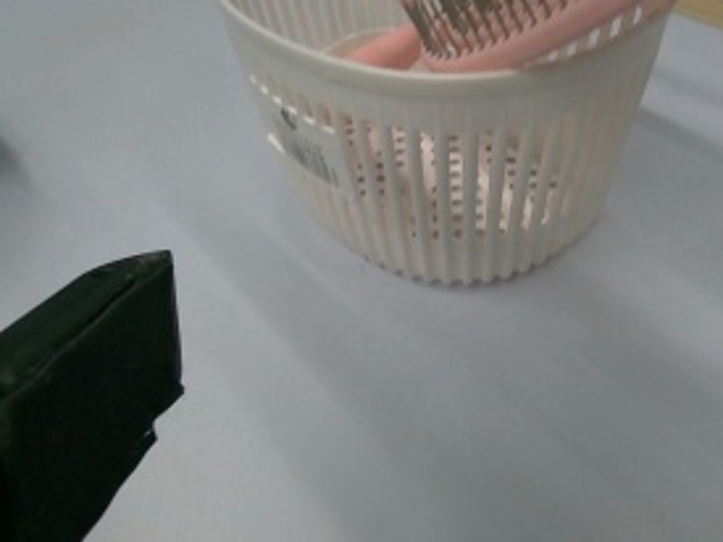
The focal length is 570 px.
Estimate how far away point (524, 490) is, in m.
0.172
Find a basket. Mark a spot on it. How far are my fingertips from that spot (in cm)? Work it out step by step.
Where the fingertips would meet: pixel (443, 259), depth: about 11.2 cm
Basket: pixel (450, 167), depth: about 17.5 cm
Forward = object depth - fingertip depth = 17.5 - 11.2 = 6.3 cm
Right of the fingertips: about 0.7 cm
Down from the fingertips: about -2.4 cm
Total distance = sqrt(forward^2 + right^2 + down^2) = sqrt(6.3^2 + 0.7^2 + (-2.4)^2) = 6.8 cm
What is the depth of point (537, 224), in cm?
19.7
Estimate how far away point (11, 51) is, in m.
0.365
